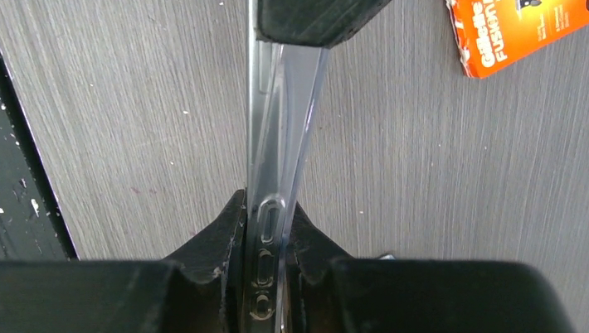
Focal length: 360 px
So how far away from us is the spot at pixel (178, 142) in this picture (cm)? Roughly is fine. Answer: 32 cm
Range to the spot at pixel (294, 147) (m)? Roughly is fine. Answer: 0.08 m
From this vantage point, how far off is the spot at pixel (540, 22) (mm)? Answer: 334 mm
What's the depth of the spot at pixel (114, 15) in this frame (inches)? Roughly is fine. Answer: 11 in
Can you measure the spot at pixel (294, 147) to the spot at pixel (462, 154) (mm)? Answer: 369 mm
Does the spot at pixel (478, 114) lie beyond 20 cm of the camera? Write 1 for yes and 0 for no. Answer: 1
